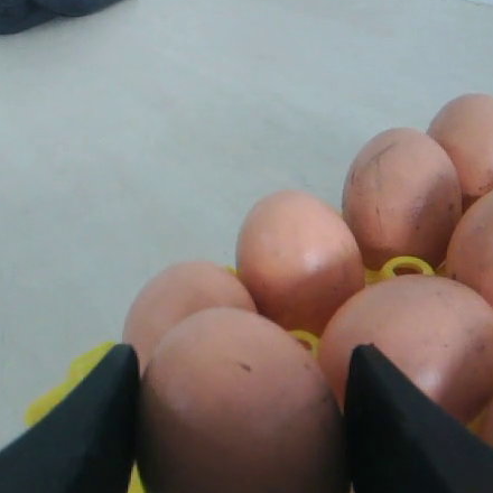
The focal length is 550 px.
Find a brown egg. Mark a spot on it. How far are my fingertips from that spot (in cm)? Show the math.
Where the fingertips would meet: at (245, 383), depth ≈ 12.0 cm
Brown egg: at (240, 422), depth ≈ 9.3 cm
Ahead = object depth − fingertip depth = 9.3 − 12.0 = -2.7 cm
Right of the fingertips ≈ -0.1 cm
Down from the fingertips ≈ -0.1 cm
Distance = √(ahead² + right² + down²) = √((-2.7)² + (-0.1)² + (-0.1)²) = 2.7 cm
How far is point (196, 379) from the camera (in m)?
0.098
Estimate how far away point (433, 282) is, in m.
0.150
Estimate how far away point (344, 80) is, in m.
0.422
